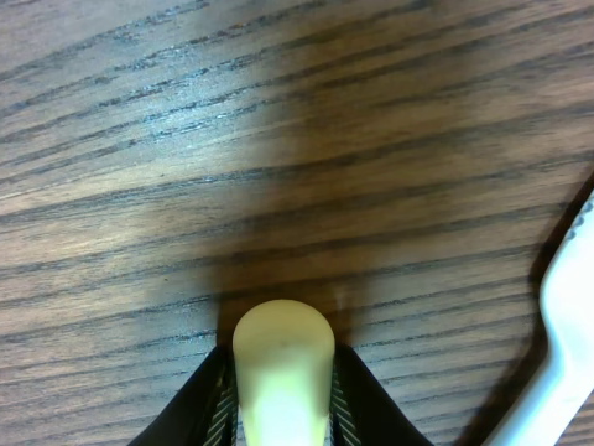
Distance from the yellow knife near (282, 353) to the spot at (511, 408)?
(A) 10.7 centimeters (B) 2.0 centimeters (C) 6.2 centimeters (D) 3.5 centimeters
(C)
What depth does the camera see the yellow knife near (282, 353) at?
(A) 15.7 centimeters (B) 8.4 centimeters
(B)
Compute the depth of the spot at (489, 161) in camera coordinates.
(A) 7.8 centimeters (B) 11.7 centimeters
(A)
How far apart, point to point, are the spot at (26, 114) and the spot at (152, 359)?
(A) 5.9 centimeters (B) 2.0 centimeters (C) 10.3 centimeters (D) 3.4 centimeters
(A)
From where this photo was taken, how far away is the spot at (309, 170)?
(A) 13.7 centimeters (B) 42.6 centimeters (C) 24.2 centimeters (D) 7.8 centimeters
(D)
